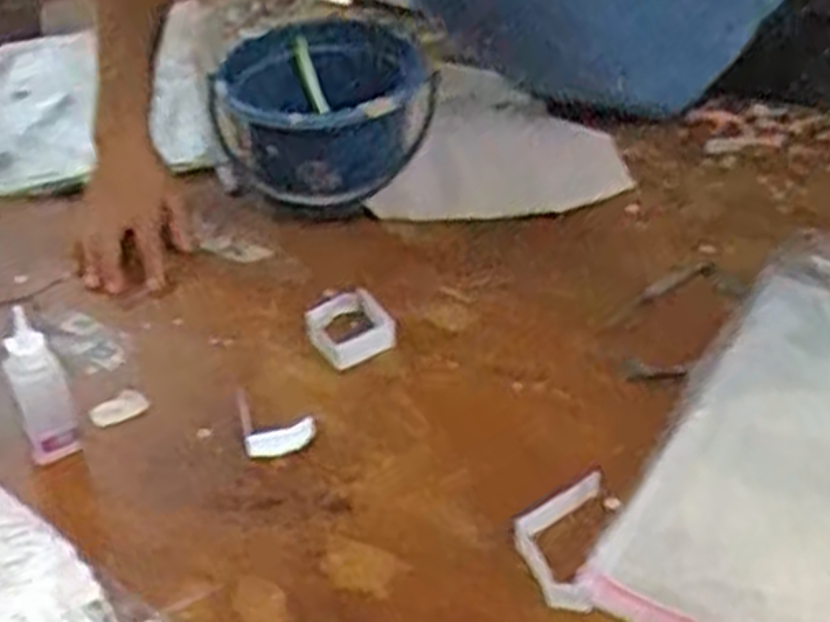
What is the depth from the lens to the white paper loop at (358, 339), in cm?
95.8
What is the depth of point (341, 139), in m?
1.03
